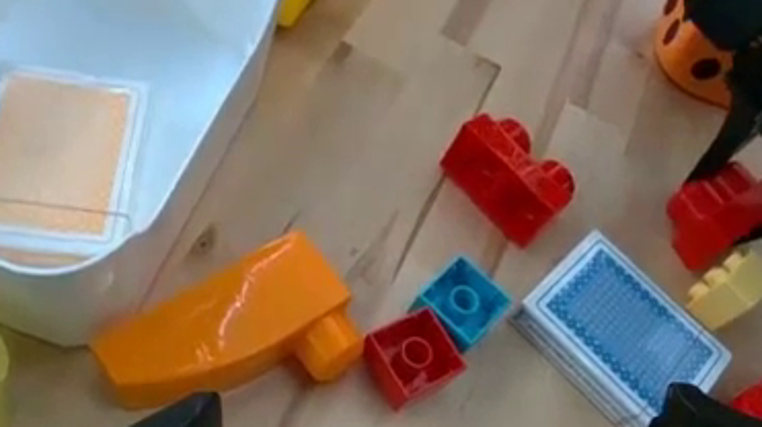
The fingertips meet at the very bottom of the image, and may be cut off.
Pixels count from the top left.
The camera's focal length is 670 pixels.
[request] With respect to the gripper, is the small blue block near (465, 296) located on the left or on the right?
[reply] right
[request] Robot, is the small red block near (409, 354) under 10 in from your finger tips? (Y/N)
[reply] Y
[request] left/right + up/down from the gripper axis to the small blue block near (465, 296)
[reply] 1 in right, 2 in down
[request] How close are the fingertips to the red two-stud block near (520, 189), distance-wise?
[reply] around 9 in
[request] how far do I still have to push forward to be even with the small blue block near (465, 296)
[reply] around 7 in
